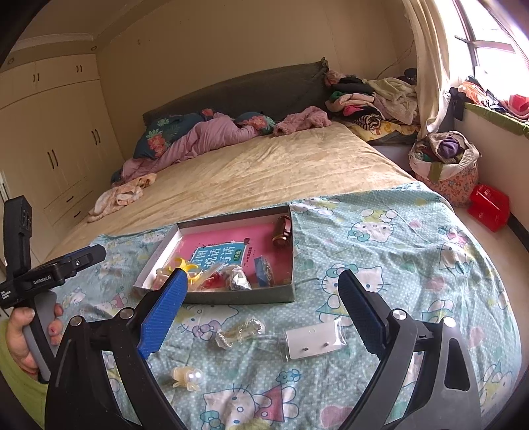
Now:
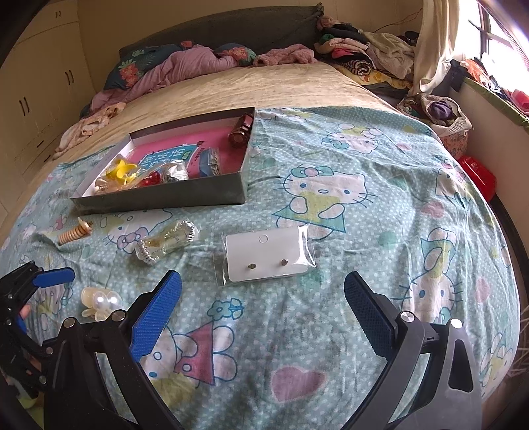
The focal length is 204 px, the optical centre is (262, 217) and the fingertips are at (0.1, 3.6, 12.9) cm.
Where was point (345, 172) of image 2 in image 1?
[367, 267]
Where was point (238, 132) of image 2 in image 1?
[281, 238]
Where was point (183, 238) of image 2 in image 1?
[254, 332]
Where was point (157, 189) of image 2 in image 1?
[226, 294]
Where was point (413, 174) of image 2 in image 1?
[420, 256]
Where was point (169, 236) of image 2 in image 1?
[242, 330]
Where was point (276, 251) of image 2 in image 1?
[321, 338]
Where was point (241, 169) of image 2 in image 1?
[292, 281]
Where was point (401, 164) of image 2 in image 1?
[412, 246]
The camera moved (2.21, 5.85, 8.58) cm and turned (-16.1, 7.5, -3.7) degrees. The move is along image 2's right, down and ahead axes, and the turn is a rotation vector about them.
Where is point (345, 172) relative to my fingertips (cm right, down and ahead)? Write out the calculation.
Match in image 1: (367, 267)
Lens distortion: too large to triangulate
Estimated depth ≈ 23.2 cm
Right of the camera ≈ 10.2 cm
Down from the camera ≈ -5.5 cm
Offset = (right, down, depth) - fingertips = (10.2, -5.5, 23.2) - (0.1, 3.6, 12.9) = (10.1, -9.1, 10.3) cm
Would the fingertips close on that exact spot? no
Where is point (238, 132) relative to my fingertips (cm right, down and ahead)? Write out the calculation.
Match in image 1: (281, 238)
Lens distortion: too large to triangulate
Estimated depth ≈ 27.6 cm
Right of the camera ≈ -3.6 cm
Down from the camera ≈ -12.2 cm
Offset = (right, down, depth) - fingertips = (-3.6, -12.2, 27.6) - (0.1, 3.6, 12.9) = (-3.7, -15.8, 14.7) cm
Would the fingertips close on that exact spot? no
